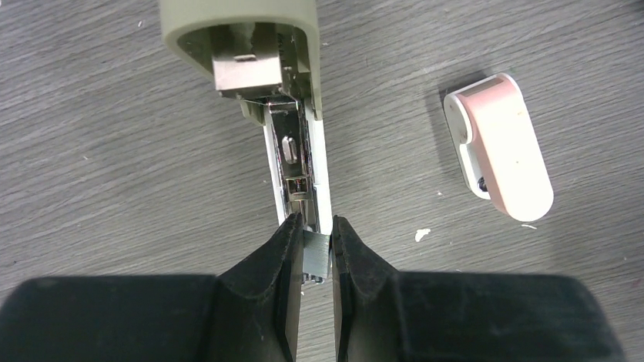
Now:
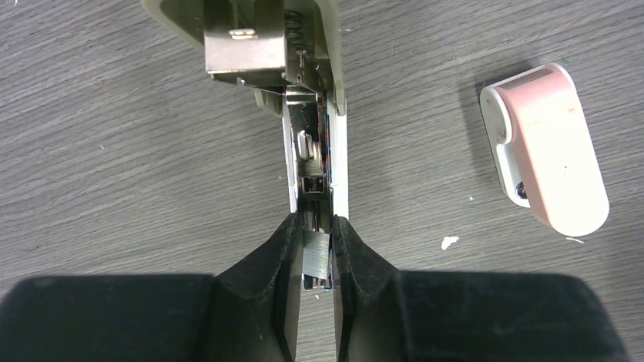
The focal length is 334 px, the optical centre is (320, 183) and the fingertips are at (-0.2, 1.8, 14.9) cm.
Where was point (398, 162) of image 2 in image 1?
[374, 163]
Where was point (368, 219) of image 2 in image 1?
[349, 216]
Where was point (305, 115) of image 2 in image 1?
[287, 122]
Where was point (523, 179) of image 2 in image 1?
[483, 174]
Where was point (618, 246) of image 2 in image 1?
[564, 230]
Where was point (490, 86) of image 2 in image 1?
[452, 93]
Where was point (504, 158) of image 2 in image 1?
[466, 156]
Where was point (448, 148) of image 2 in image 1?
[418, 149]
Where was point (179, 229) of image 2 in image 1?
[166, 235]
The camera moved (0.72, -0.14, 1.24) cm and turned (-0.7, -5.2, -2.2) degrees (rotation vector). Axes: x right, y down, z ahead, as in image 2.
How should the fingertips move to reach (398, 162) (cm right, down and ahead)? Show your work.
In image 1: (374, 163)
Lens distortion: small
Without the rotation = (374, 163) rotated by (0.7, 5.2, 2.2) degrees = (407, 161)
Parallax in x = 407 - 398 = 9 px, too small to triangulate
Depth by eye ~ 16.6 cm
Right of the camera = (x - centre x) * depth / focal length = (398 - 320) * 16.6 / 334 = 3.9 cm
Down from the camera = (y - centre y) * depth / focal length = (162 - 183) * 16.6 / 334 = -1.0 cm
Offset = (right, down, depth) - fingertips = (3.9, -1.0, 16.6) - (-0.2, 1.8, 14.9) = (4.1, -2.8, 1.7) cm
Would the fingertips close on that exact spot? no
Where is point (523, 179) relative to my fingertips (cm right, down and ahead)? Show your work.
In image 1: (483, 174)
Lens distortion: small
Without the rotation = (483, 174) rotated by (0.7, 5.2, 2.2) degrees = (523, 177)
Parallax in y = 177 - 179 = -2 px, too small to triangulate
Depth by eye ~ 13.8 cm
Right of the camera = (x - centre x) * depth / focal length = (523 - 320) * 13.8 / 334 = 8.4 cm
Down from the camera = (y - centre y) * depth / focal length = (179 - 183) * 13.8 / 334 = -0.2 cm
Offset = (right, down, depth) - fingertips = (8.4, -0.2, 13.8) - (-0.2, 1.8, 14.9) = (8.6, -2.0, -1.1) cm
Would the fingertips close on that exact spot? no
